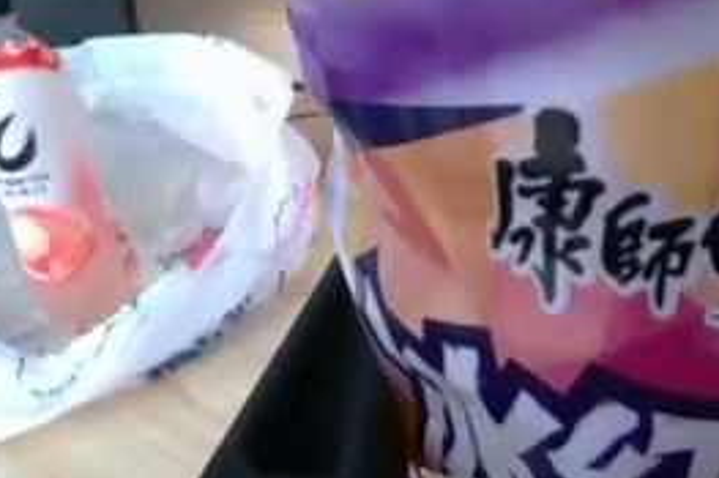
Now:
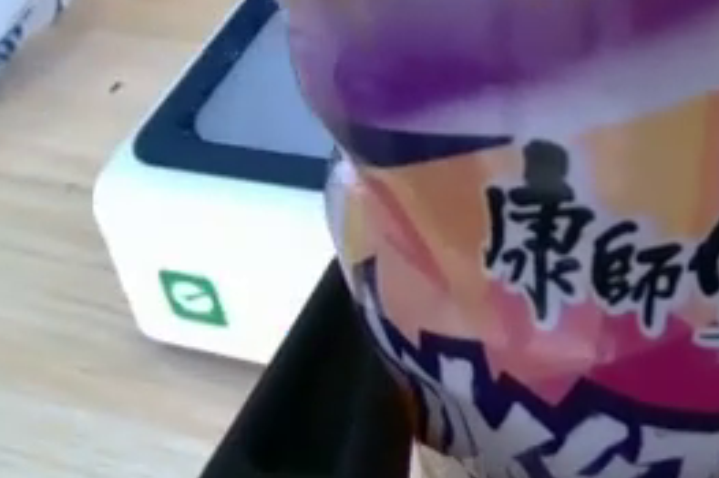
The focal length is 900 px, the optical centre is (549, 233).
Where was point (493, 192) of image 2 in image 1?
moved
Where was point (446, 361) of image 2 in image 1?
on the gripper
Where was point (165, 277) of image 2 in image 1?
out of view
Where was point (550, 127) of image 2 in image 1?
moved
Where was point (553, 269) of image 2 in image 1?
moved
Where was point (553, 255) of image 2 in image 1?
moved
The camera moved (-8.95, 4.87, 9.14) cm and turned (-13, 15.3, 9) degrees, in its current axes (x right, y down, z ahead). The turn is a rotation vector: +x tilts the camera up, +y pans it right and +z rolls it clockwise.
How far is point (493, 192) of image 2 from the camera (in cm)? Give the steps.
Same point in image 1: it moved, so can't triangulate
Depth ≈ 6.5 cm
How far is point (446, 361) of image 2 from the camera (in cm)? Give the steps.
Same point in image 1: it moves with the camera, so can't triangulate
Depth ≈ 7.7 cm
